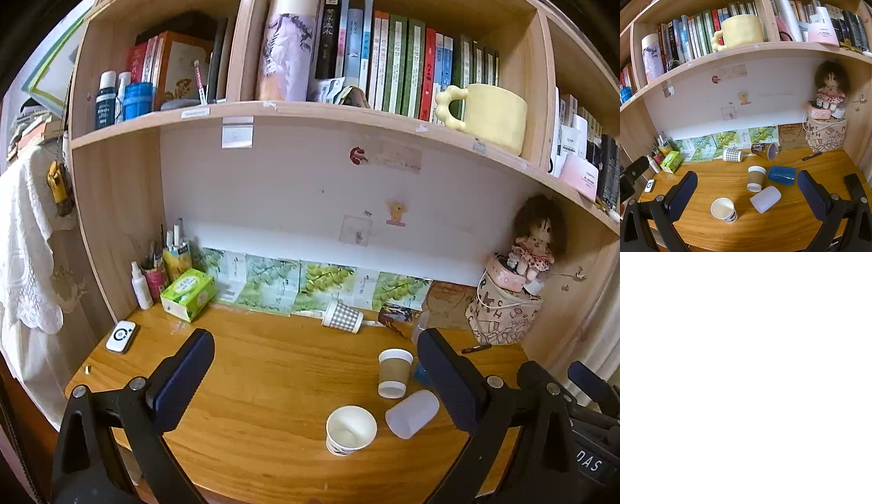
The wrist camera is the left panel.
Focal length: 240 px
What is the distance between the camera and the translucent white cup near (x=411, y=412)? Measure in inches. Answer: 12.2 inches
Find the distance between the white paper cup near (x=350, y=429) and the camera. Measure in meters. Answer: 0.309 meters
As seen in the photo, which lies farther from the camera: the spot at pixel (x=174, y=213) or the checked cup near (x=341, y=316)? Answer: the spot at pixel (x=174, y=213)
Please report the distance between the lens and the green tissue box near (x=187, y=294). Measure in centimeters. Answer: 51.9 centimeters
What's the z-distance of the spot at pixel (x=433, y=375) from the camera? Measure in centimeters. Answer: 8.4 centimeters
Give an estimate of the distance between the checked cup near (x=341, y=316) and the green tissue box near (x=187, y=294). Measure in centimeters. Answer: 36.5 centimeters
